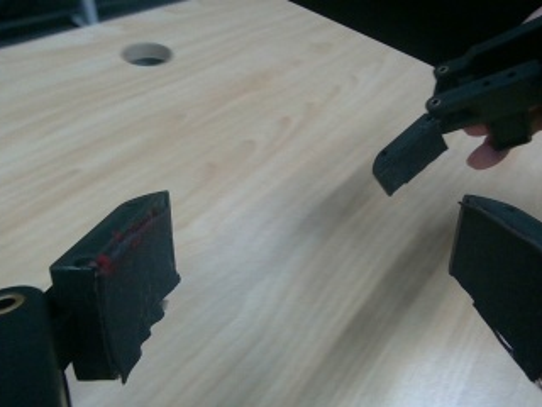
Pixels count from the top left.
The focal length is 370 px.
Prompt: Tell me the distance from the viewpoint to the spot at x=309, y=116. No need to be exact. Tell me briefly.
Response: The estimated depth of the spot at x=309, y=116 from the camera is 34 centimeters.

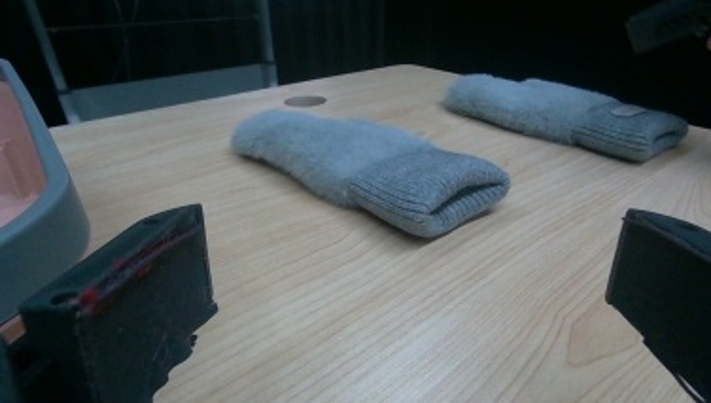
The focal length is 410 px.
Prompt: Tell me the distance from the viewpoint to the spot at x=594, y=122. No need to be exact. Tell me briefly.
Response: The estimated depth of the spot at x=594, y=122 from the camera is 34 centimeters.

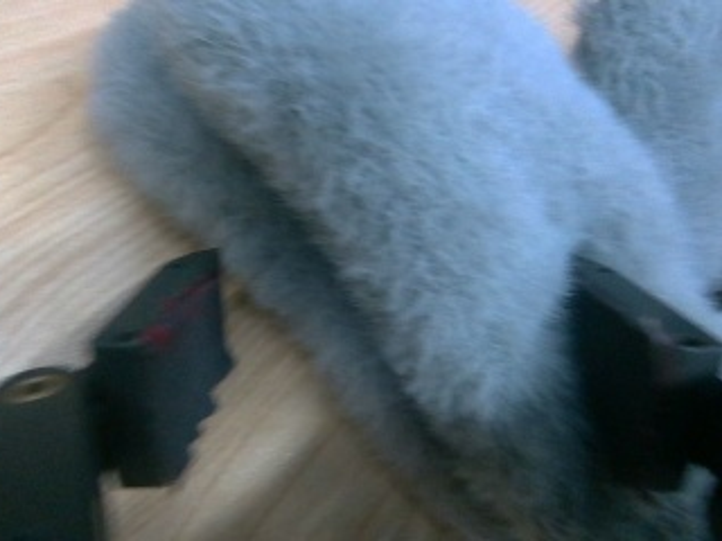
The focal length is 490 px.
Prompt: Tell me the distance from the viewpoint to the spot at x=339, y=82. No need to be exact. Tell me briefly.
Response: The estimated depth of the spot at x=339, y=82 from the camera is 8 centimeters.

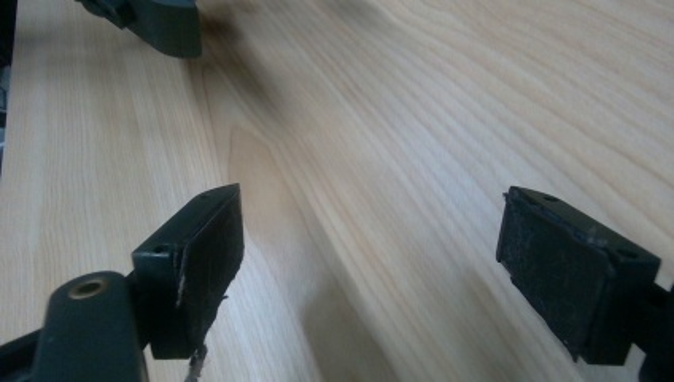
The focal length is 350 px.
Prompt: Tell me the distance from the viewpoint to the spot at x=73, y=124. No need to be exact. Tell me briefly.
Response: The estimated depth of the spot at x=73, y=124 from the camera is 19 centimeters.

